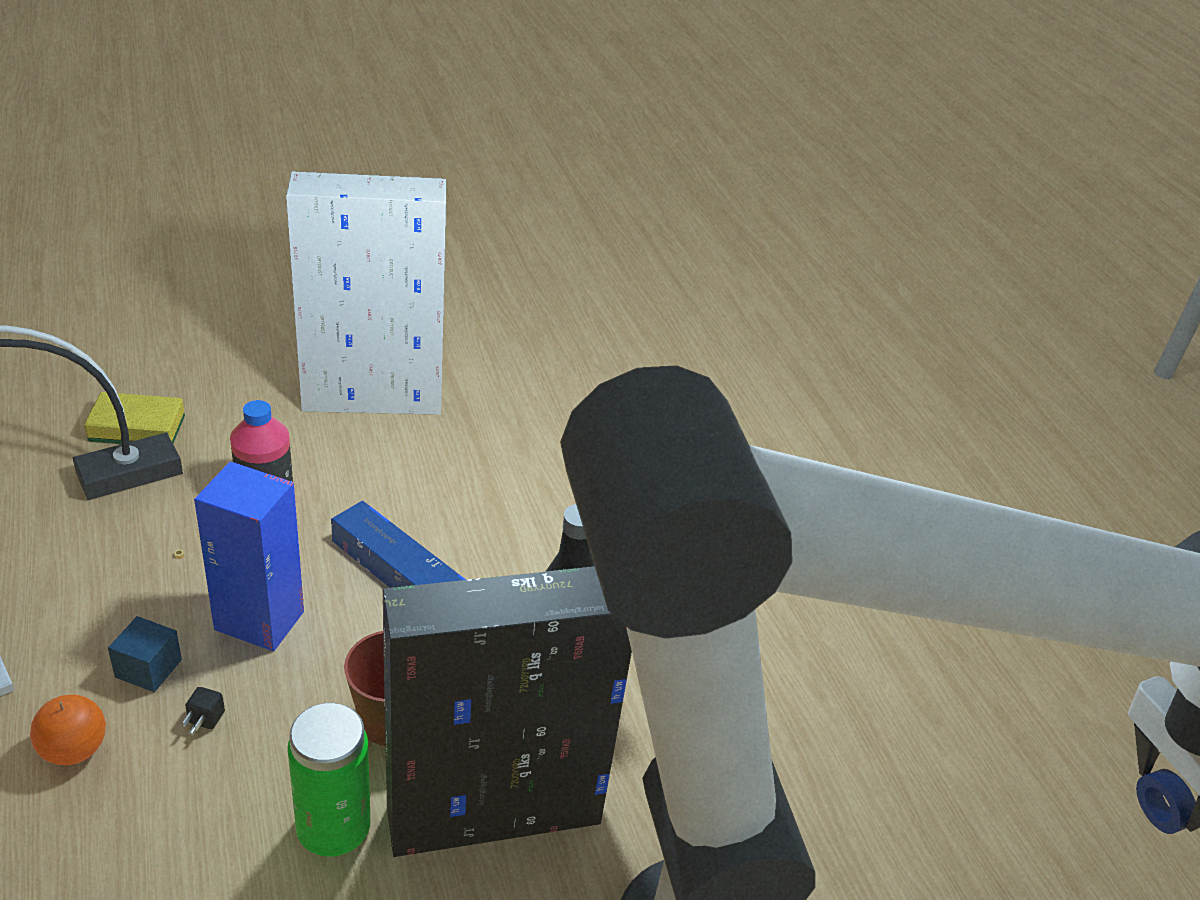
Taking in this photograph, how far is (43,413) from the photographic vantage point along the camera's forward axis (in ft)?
4.945

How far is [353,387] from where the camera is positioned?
1.543m

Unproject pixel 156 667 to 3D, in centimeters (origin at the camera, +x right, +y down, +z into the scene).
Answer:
(-43.7, 21.4, 119.3)

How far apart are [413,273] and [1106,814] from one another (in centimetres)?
95.5

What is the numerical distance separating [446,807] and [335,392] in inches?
25.62

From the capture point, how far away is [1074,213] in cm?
221.5

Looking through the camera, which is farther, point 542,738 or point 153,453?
point 153,453

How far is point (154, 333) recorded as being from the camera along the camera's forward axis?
165.6 centimetres

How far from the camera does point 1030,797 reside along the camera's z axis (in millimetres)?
1216

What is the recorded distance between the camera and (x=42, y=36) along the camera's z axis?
2.345 meters

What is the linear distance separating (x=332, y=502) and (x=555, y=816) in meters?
0.507

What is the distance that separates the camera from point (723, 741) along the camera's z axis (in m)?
0.787

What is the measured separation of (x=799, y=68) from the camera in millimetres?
2609

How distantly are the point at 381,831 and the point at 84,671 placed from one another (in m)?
0.357

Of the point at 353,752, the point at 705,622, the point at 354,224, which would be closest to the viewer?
the point at 705,622

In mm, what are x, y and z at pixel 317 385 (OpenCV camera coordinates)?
(-358, -82, 1536)

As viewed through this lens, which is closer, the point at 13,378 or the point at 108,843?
the point at 108,843
